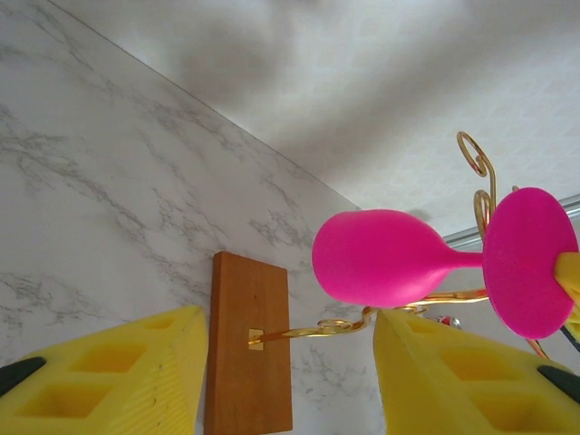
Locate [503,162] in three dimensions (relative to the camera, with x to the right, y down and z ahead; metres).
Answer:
(0.403, -0.100, 0.661)

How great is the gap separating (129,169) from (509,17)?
496 mm

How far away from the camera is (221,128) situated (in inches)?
22.46

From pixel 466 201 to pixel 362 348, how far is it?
405 millimetres

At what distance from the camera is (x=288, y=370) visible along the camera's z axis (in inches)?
18.51

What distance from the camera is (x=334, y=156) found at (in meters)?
0.664

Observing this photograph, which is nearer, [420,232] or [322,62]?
[420,232]

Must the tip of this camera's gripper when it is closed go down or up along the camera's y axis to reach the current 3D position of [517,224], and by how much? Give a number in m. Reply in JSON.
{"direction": "up", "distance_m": 0.026}

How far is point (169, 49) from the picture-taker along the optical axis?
479 millimetres

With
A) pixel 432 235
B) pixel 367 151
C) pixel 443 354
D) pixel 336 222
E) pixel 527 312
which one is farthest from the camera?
pixel 367 151

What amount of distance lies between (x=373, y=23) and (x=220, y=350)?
43.6 cm

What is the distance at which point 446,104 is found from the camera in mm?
545

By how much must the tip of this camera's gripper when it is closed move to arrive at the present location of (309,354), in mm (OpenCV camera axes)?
(30, 181, 443)

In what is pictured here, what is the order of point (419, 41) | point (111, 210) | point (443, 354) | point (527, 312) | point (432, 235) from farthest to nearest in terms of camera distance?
point (419, 41) > point (111, 210) > point (432, 235) > point (527, 312) > point (443, 354)

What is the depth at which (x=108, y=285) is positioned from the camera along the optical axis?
1.193 ft

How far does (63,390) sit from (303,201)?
61.2 cm

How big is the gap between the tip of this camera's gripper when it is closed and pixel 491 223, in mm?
127

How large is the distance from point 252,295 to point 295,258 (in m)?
0.141

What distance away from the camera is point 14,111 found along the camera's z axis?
0.356 meters

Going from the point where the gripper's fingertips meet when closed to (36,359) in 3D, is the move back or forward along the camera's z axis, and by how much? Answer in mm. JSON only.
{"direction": "back", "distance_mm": 30}

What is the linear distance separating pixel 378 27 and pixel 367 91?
0.100 meters

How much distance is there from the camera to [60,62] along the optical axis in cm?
40.9

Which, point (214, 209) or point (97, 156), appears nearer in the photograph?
point (97, 156)

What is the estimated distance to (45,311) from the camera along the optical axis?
31.8 centimetres

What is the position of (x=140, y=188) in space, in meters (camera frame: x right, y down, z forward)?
(-0.180, -0.033, 0.428)

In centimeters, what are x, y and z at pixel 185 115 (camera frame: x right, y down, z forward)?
(-15.3, -14.9, 52.4)

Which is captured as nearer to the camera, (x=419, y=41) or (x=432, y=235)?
(x=432, y=235)
